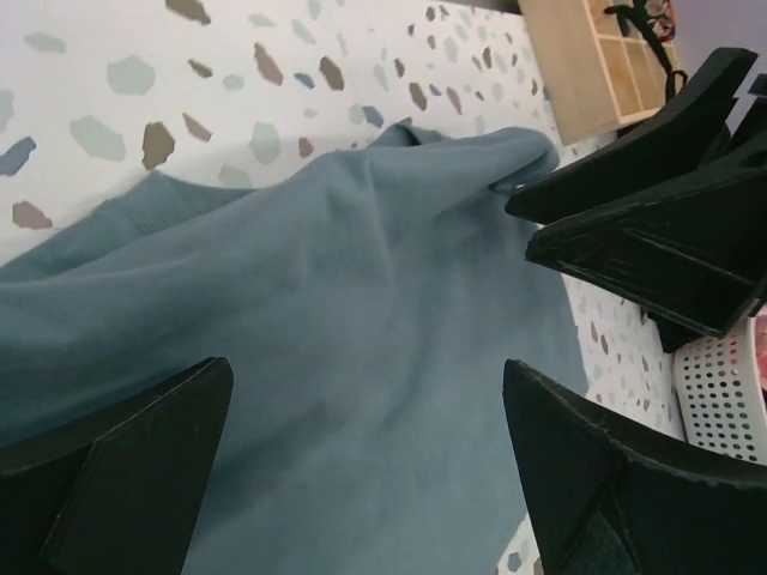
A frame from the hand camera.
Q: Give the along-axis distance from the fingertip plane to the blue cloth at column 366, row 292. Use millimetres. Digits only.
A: 56
